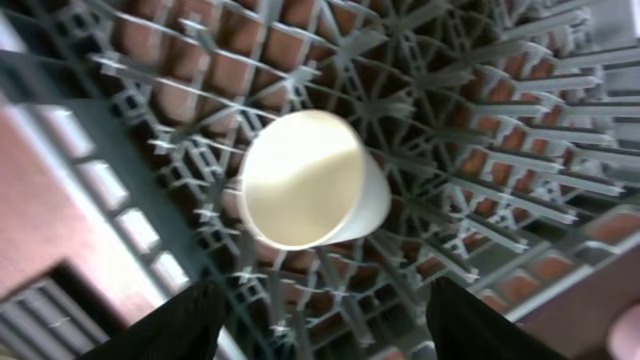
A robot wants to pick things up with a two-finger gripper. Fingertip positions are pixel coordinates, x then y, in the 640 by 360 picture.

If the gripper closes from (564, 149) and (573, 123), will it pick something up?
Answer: Yes

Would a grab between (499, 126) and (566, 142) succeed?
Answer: No

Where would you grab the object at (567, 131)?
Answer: [[561, 153], [575, 119]]

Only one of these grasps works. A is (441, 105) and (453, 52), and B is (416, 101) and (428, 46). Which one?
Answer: A

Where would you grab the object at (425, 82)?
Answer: [[426, 104], [461, 51]]

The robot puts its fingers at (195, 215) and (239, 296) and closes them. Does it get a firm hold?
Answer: No

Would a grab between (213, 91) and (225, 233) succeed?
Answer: No

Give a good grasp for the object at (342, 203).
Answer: [[331, 248], [339, 94]]

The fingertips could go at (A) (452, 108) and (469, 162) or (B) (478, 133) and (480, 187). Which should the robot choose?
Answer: A

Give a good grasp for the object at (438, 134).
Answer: [[460, 120], [463, 151]]

